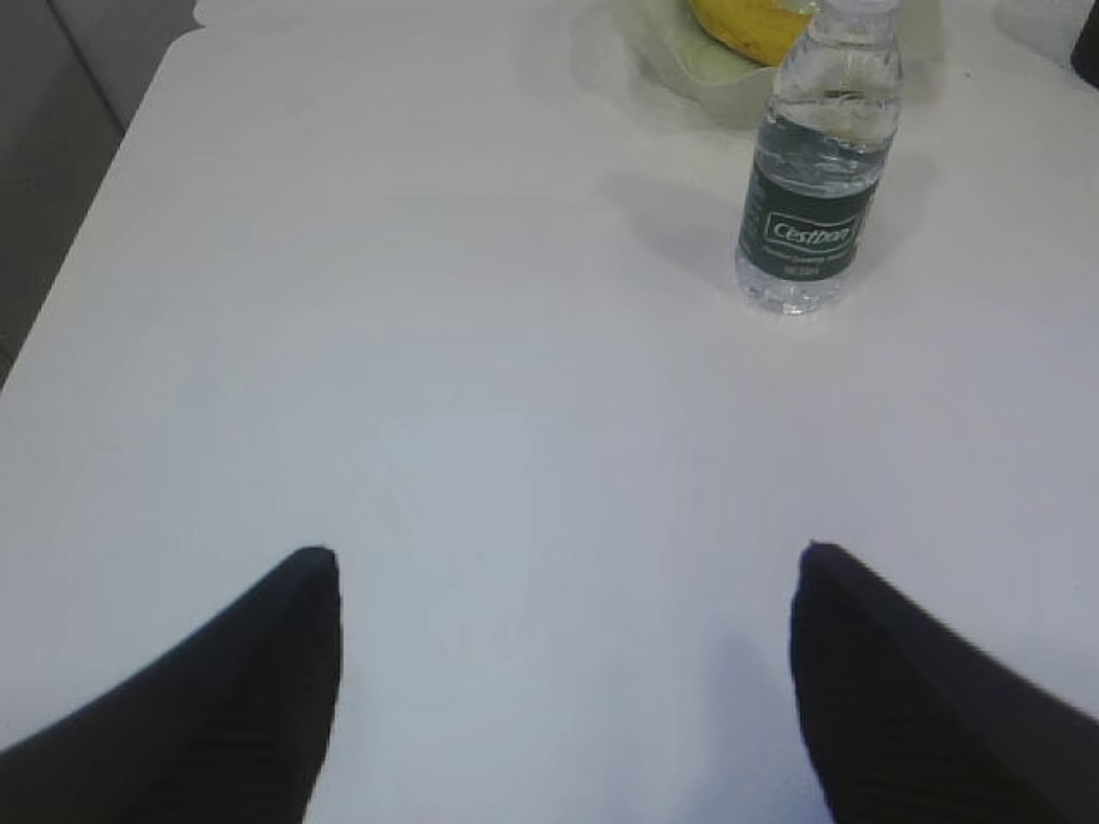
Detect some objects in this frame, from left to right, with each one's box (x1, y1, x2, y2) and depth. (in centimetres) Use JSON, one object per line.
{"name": "pale green bowl", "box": [615, 0, 943, 129], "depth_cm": 52.0}
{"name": "clear plastic water bottle", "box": [737, 0, 902, 314], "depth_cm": 36.0}

